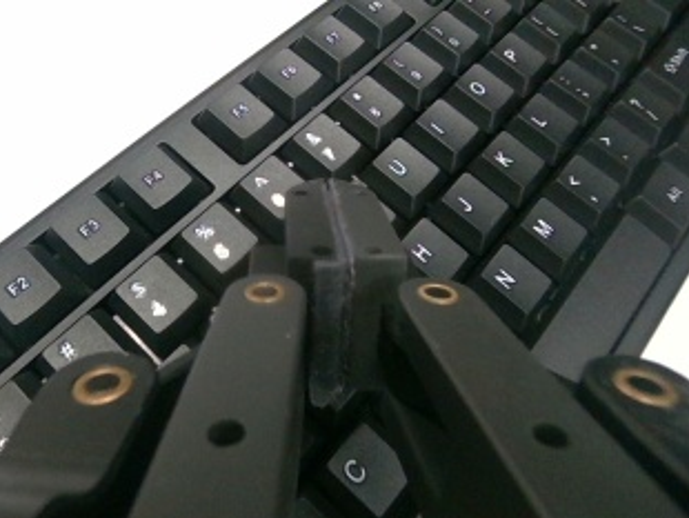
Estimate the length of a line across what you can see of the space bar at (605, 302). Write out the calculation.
Physical span ~ 1.4 cm
Edge pixels: (579, 284), (628, 318)
Apparent span = sqrt((628 - 579)**2 + (318 - 284)**2) = 60 px
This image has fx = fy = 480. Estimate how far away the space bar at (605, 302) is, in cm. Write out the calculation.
Depth = focal length * physical span / apparent span = 480 * 1.4 / 60 = 11.2 cm
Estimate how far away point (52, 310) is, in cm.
10.2
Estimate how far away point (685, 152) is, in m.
0.136
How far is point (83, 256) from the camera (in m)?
0.105
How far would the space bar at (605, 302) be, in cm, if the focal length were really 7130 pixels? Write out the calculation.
Depth = focal length * physical span / apparent span = 7130 * 1.4 / 60 = 166.4 cm
